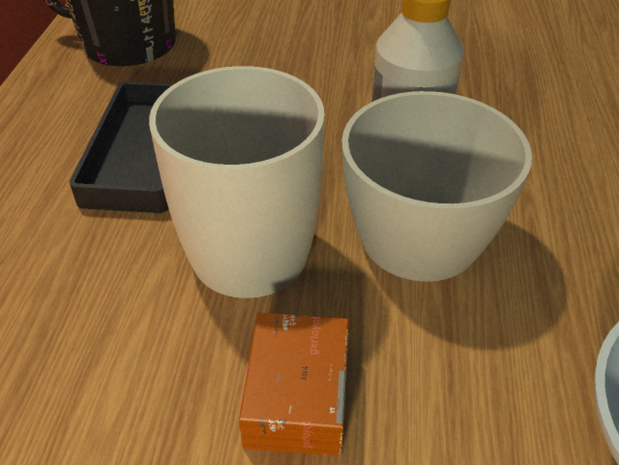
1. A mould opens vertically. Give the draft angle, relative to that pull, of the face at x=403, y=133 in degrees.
9°.
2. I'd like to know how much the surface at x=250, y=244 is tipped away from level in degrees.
86°.
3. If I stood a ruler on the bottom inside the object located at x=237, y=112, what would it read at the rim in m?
0.102 meters.
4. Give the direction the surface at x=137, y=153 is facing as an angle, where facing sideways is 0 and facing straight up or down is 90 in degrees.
90°.
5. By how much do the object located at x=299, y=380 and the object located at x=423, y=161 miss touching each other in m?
0.055 meters.
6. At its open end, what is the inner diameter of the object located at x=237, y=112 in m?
0.086 meters.
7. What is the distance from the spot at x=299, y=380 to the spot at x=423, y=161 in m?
0.192 meters.
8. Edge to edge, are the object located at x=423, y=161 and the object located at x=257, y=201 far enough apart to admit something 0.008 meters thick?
Yes.
